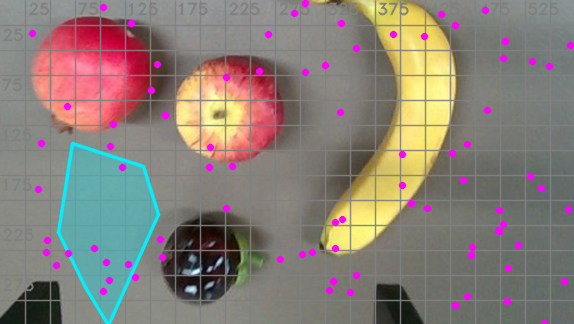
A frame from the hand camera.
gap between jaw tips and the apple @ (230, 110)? 18.5 centimeters
